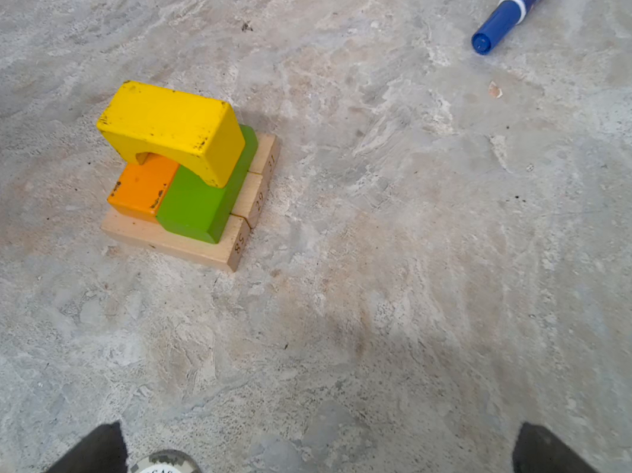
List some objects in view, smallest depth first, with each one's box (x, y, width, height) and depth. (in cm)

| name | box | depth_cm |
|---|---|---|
| yellow arch block | [97, 81, 147, 107] | 17.6 |
| green block | [156, 126, 101, 117] | 19.4 |
| natural wooden block | [101, 210, 150, 62] | 20.0 |
| orange block | [107, 153, 72, 69] | 20.3 |
| natural wooden block | [231, 172, 40, 58] | 21.1 |
| natural wooden block | [249, 133, 31, 45] | 22.1 |

